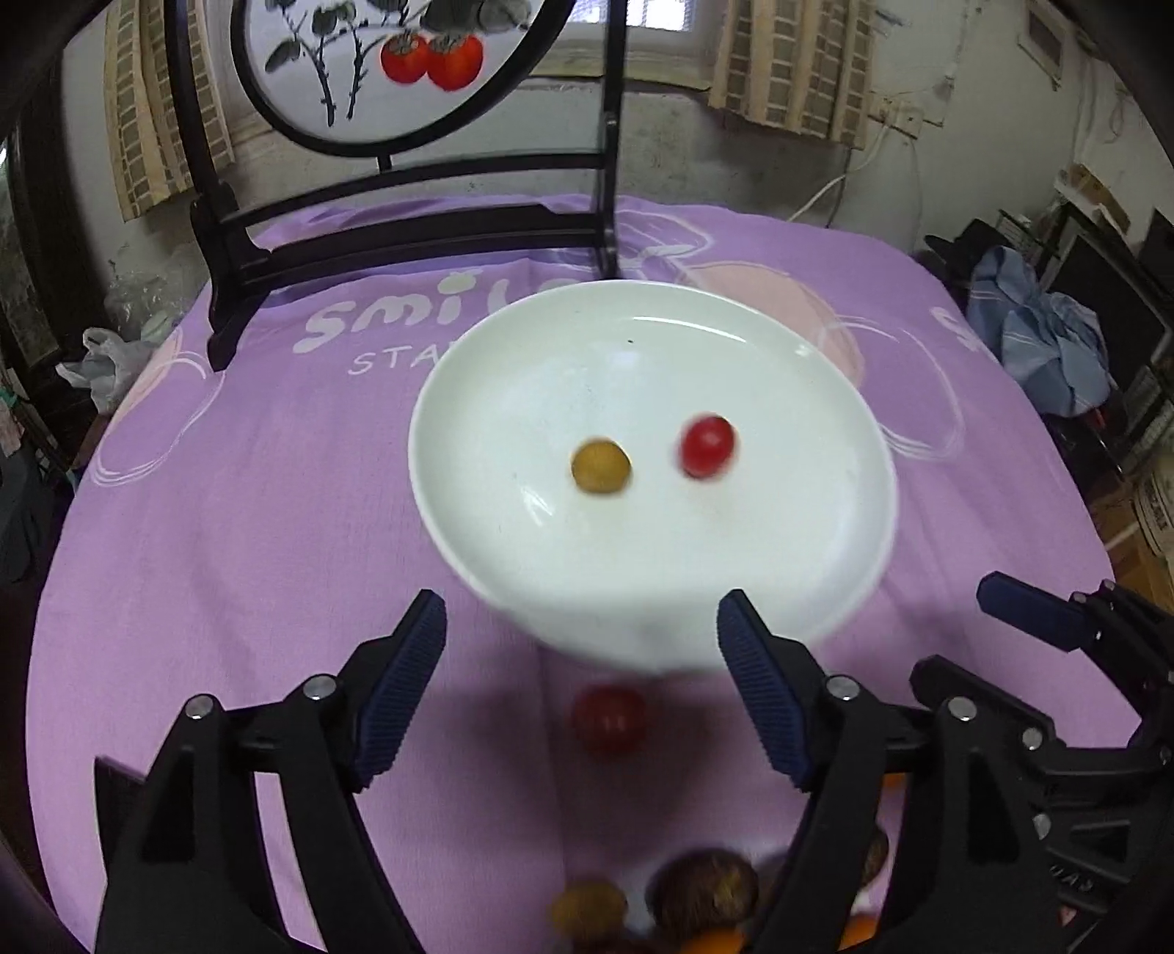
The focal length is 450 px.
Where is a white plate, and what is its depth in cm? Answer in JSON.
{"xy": [808, 588], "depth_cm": 18.6}
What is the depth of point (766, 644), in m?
0.088
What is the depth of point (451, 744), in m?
0.156
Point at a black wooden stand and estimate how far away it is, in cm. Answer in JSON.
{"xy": [412, 227], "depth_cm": 30.6}
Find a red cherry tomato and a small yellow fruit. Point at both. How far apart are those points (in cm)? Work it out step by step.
Red cherry tomato: pixel (706, 445), depth ≈ 21.0 cm
Small yellow fruit: pixel (600, 465), depth ≈ 20.8 cm
Difference in the image plane ≈ 5.2 cm
Depth difference = 21.0 - 20.8 = 0.2 cm
Distance = √(difference in the image plane² + depth difference²) = √(5.2² + 0.2²) = 5.2 cm
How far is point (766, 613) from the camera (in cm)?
18.2
